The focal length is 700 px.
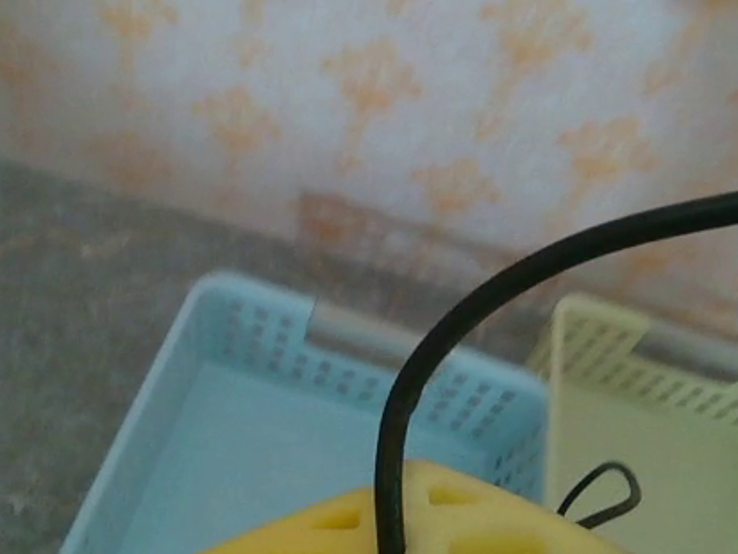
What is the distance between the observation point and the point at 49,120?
45.9 centimetres

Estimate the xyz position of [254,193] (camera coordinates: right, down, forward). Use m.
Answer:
(-0.078, -0.057, 0.482)

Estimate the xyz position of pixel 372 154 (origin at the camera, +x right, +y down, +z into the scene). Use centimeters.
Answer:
(0.2, -7.6, 43.6)

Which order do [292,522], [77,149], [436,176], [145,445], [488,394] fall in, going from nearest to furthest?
[292,522], [145,445], [488,394], [436,176], [77,149]

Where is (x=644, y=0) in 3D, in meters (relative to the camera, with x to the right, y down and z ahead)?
(0.132, -0.133, 0.327)

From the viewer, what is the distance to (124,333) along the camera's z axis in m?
0.44

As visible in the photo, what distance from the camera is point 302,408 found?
439mm

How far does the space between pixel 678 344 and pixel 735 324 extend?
0.10 m

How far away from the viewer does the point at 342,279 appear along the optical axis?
0.51 metres

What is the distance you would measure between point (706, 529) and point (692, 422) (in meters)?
0.07

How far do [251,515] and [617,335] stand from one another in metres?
0.25

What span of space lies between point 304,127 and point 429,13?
112 mm

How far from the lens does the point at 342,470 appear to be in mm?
423

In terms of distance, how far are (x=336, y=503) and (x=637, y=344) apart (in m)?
0.41

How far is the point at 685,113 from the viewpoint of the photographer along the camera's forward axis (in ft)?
1.23

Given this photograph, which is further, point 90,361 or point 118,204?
point 118,204

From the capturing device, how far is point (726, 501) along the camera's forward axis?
0.47 m

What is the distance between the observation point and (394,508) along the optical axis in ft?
0.24

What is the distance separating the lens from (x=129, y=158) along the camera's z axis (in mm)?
475

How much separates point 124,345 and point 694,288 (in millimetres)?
383

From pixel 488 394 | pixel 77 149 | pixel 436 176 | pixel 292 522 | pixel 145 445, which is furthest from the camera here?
pixel 77 149

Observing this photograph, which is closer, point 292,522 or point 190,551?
point 292,522

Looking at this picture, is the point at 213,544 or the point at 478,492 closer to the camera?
the point at 478,492
